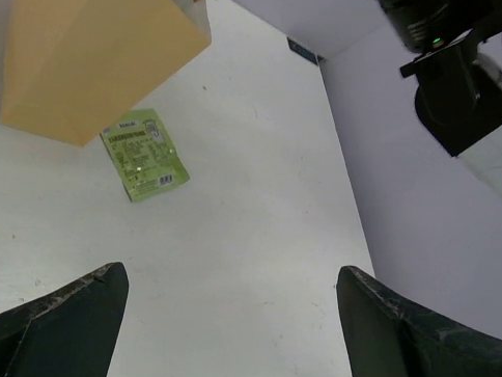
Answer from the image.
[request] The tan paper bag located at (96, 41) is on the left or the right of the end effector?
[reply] Left
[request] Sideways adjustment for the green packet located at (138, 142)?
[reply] Left 12.0 cm
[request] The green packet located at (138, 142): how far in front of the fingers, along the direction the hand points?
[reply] 29.4 cm
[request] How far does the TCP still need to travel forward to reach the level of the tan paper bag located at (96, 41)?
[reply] 21.3 cm
